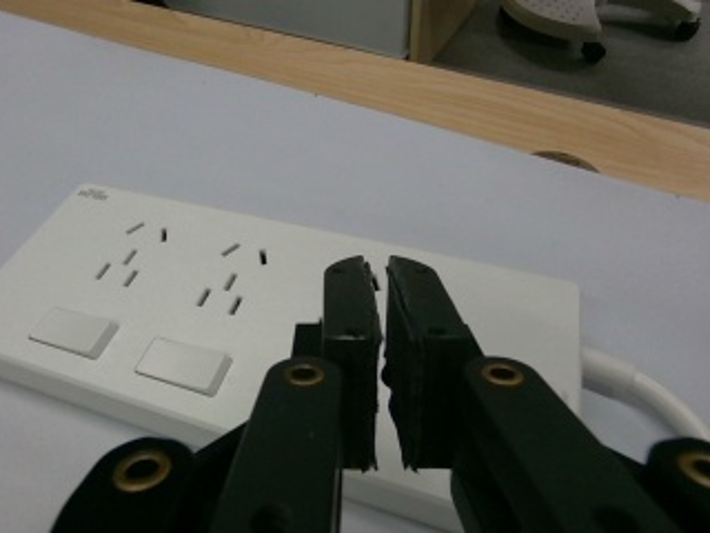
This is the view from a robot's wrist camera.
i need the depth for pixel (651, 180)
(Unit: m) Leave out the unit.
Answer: 0.271
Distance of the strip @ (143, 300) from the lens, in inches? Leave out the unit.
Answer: 6.6
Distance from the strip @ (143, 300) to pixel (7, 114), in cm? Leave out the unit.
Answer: 22.0
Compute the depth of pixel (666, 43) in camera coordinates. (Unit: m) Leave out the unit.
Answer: 1.576
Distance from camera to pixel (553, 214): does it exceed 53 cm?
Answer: no
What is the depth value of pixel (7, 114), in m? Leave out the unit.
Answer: 0.293
